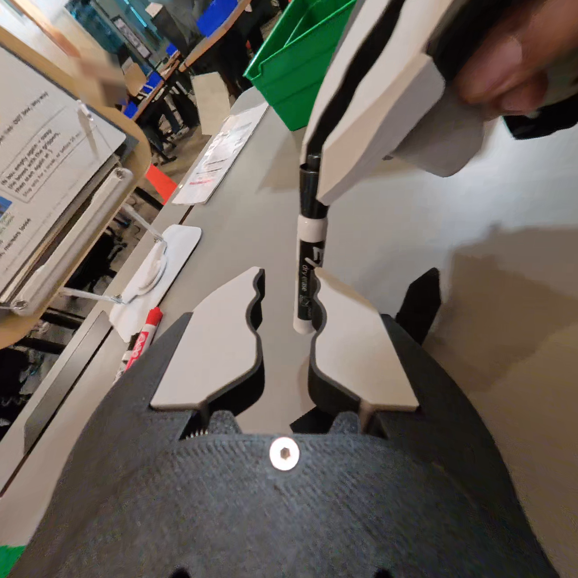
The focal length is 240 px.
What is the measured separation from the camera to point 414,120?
8.5 cm

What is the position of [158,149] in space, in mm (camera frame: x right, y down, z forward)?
(-2023, -2168, 3759)

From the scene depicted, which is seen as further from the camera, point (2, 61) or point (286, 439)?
point (2, 61)

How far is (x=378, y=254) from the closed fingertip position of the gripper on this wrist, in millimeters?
108

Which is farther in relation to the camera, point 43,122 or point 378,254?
point 43,122

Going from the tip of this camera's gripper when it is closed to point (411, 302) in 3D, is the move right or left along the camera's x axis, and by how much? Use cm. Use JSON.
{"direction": "right", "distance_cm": 7.5}

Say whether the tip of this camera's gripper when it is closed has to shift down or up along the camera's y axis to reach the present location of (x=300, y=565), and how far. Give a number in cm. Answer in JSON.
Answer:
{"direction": "down", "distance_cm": 5.1}

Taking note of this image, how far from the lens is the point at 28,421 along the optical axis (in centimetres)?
47.8

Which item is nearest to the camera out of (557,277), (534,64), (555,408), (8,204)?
(534,64)

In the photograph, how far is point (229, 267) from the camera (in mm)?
333

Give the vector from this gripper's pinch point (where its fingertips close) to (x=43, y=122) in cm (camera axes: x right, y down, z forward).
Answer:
(-28.6, -18.7, 14.0)

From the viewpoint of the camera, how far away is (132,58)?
10.849 feet

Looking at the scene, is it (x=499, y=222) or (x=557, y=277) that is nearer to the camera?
(x=557, y=277)

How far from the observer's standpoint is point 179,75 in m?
3.535

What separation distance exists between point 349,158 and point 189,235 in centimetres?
41.1

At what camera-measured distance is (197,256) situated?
399mm

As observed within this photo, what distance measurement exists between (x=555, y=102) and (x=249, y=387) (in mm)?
202

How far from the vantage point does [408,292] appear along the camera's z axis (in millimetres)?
145

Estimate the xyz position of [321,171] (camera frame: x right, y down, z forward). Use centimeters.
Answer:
(1.4, -5.1, 10.5)

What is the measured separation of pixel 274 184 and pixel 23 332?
369mm

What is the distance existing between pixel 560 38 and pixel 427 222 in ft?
0.436

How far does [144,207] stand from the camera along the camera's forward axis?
11.648 ft

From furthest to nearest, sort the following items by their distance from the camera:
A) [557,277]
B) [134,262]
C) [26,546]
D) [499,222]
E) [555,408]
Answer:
[134,262]
[499,222]
[557,277]
[555,408]
[26,546]

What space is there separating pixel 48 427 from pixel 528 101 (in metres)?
0.678

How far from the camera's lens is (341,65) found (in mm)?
111

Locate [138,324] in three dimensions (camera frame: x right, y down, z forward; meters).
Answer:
(-0.245, 0.059, 0.396)

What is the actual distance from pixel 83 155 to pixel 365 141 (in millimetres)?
367
